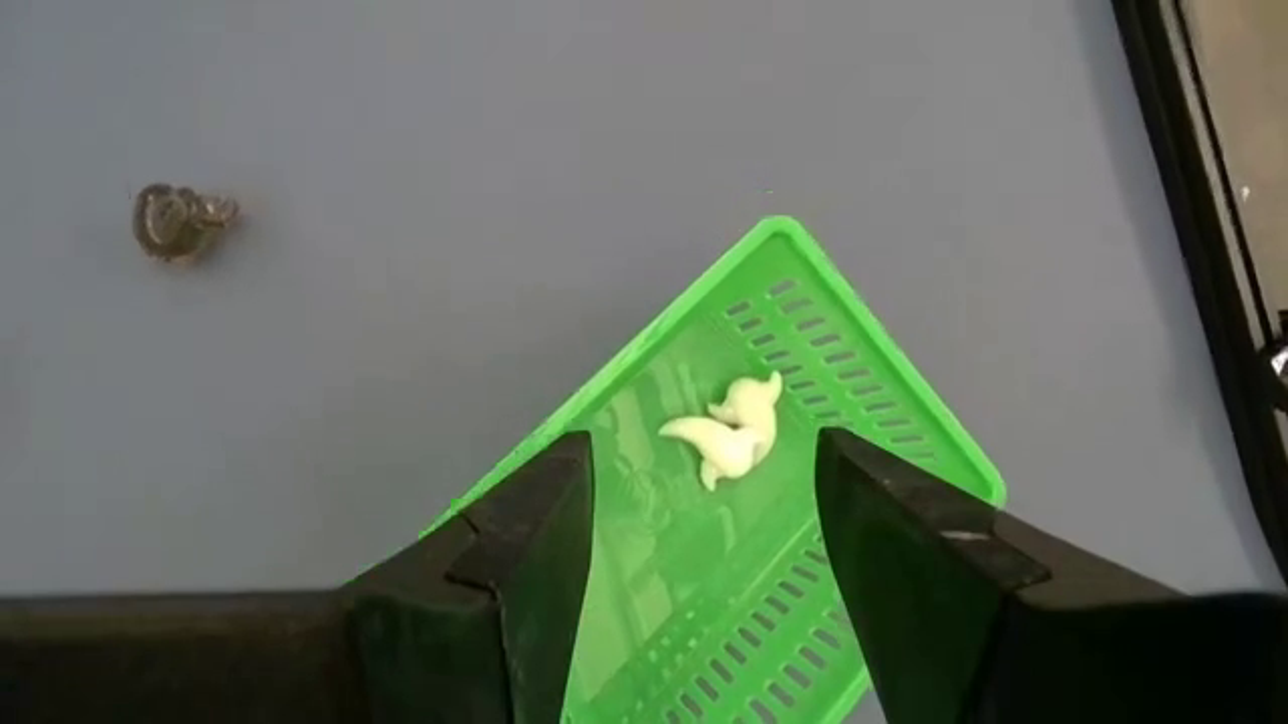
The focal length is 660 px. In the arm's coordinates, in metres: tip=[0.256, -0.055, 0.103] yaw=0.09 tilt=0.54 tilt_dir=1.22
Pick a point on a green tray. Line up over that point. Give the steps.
Green tray: at (717, 642)
Spot straight below the gripper: (590, 459)
Gap right in the image ≈ 0.043 m
Gap up in the image ≈ -0.060 m
Image right, in the arm's axes = (cos(yaw), sin(yaw)) = (cos(0.09), sin(0.09)) = (0.996, 0.090)
Image up, in the arm's axes = (-sin(yaw), cos(yaw)) = (-0.090, 0.996)
Move = gap right * image right + gap up * image up = 0.043 * (0.996, 0.090) + (-0.060) * (-0.090, 0.996) = (0.048, -0.056) m
Target = tip + move = (0.256, -0.055) + (0.048, -0.056) = (0.304, -0.111) m
Distance to move = sqrt(0.048^2 + (-0.056)^2) = 0.074 m
Already lined up (within 0.02 m)? 0.074 >= 0.02, so no
